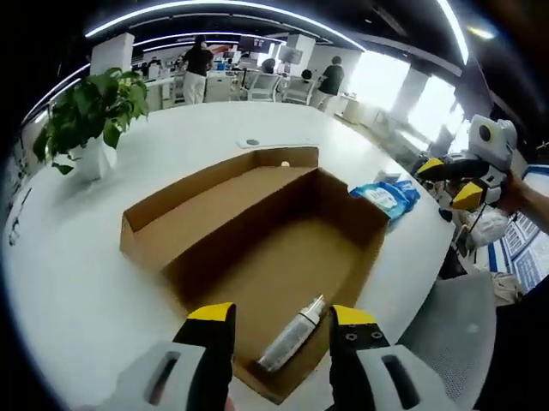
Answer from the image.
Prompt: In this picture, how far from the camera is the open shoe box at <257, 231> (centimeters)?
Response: Approximately 26 centimeters

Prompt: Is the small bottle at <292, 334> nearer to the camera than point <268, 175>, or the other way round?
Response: The small bottle at <292, 334>

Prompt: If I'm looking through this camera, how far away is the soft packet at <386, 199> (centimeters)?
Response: Approximately 39 centimeters

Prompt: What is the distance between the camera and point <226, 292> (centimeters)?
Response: Approximately 22 centimeters

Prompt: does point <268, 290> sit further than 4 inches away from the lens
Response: Yep

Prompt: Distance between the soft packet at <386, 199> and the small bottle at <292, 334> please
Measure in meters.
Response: Approximately 0.37 meters

